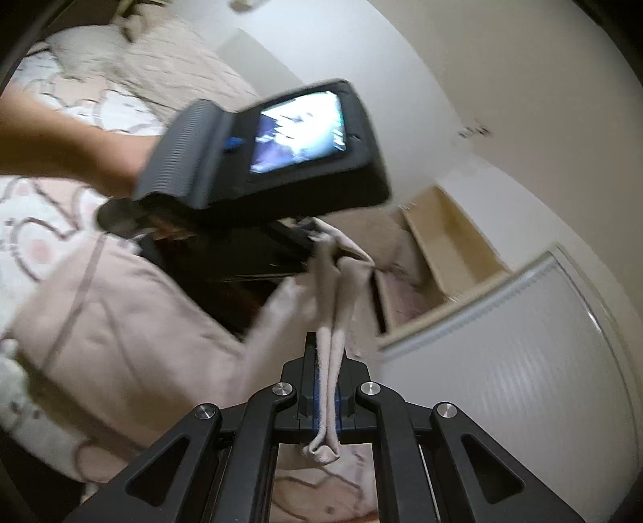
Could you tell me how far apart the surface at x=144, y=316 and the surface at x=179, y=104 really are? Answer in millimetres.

848 mm

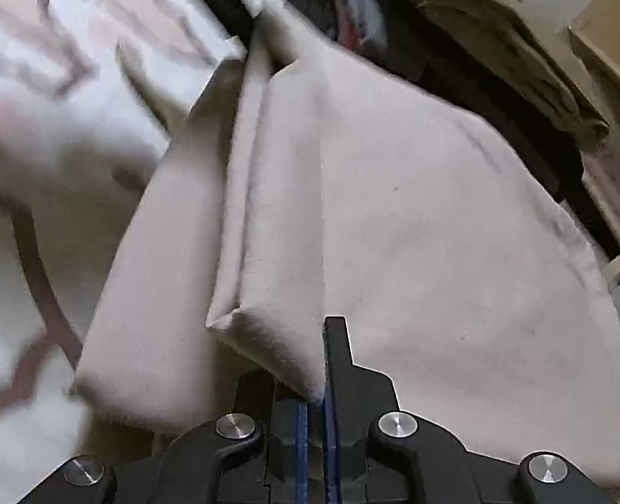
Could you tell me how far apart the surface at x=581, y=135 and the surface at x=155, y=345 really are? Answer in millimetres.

407 mm

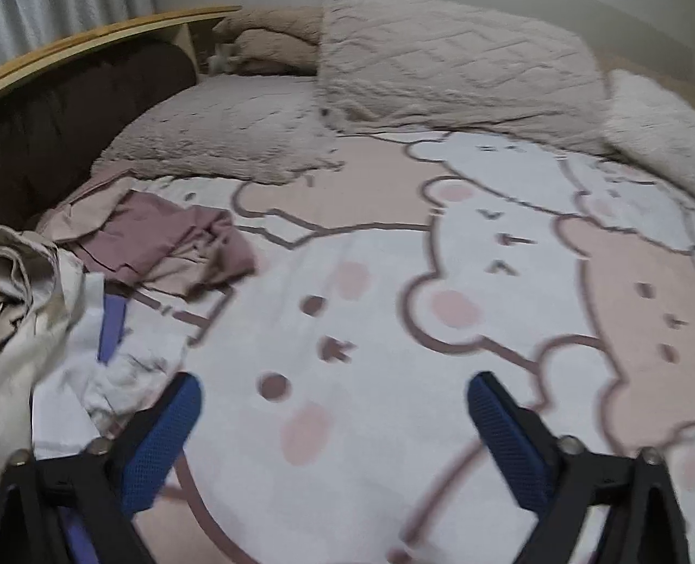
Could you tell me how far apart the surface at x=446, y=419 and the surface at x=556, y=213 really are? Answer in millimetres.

319 mm

